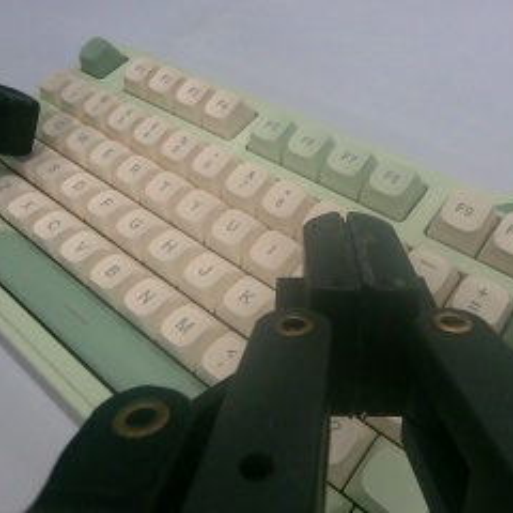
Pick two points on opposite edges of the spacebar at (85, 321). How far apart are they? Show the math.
Real span ≈ 1.7 cm
Opposite edges: (67, 345), (102, 302)
Span in the image = √((102 − 67)² + (345 − 302)²) = 55 px
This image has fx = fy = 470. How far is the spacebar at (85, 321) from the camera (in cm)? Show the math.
Depth = focal length × real span / span in the image = 470 × 1.7 / 55 = 14.5 cm
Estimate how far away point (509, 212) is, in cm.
14.9
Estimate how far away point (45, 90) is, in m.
0.230
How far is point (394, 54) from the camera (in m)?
0.283
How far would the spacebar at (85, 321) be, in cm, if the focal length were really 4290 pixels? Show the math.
Depth = focal length × real span / span in the image = 4290 × 1.7 / 55 = 132.6 cm
